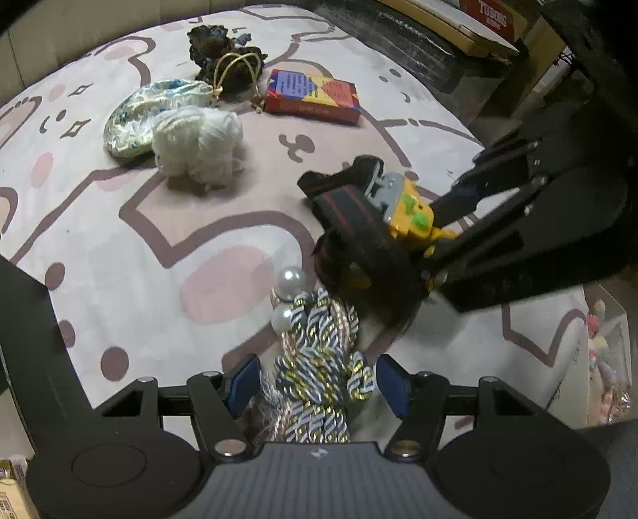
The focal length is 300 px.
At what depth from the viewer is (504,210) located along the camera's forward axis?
0.099m

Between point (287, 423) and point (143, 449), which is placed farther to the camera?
point (287, 423)

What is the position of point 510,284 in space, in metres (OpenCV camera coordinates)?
(0.065, -0.002, 0.085)

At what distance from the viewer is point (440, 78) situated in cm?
32.2

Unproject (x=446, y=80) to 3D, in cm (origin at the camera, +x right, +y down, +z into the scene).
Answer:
(18.5, -30.4, 32.2)

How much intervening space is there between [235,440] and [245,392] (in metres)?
0.053

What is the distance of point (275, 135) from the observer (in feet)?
0.740

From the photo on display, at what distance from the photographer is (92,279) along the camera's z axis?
152 millimetres

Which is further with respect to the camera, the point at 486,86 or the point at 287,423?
the point at 486,86

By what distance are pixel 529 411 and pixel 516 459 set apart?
2.5cm

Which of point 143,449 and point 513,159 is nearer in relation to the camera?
point 143,449

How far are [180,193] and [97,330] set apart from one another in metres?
0.109

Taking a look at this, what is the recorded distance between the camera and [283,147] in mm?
222

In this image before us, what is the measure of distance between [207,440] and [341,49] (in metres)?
0.475

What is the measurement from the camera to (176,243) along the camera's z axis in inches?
6.83

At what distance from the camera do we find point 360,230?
0.475ft

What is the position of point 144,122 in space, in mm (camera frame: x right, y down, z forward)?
(-134, -130, 174)

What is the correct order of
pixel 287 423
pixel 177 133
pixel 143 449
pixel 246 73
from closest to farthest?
pixel 143 449, pixel 287 423, pixel 177 133, pixel 246 73

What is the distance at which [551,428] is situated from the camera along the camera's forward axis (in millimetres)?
54

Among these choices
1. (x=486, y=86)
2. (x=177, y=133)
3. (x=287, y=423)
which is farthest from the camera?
(x=486, y=86)

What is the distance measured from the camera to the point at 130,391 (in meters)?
0.080

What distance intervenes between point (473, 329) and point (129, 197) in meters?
0.275

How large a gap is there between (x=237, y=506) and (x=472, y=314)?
0.215 meters
